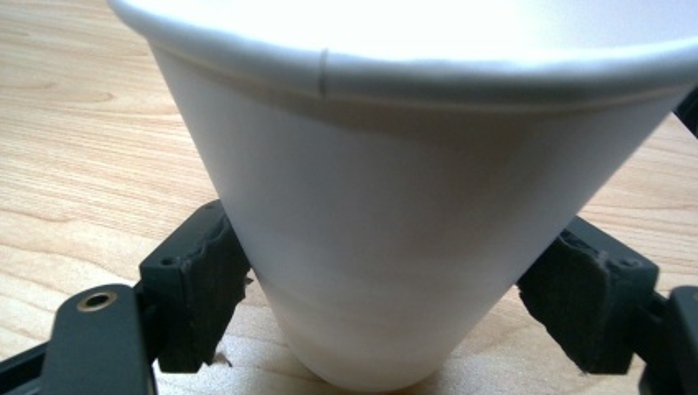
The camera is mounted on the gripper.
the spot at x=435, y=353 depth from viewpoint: 8 cm.
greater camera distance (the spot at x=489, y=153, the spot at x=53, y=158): The spot at x=53, y=158.
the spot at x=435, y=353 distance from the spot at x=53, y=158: 20 cm.
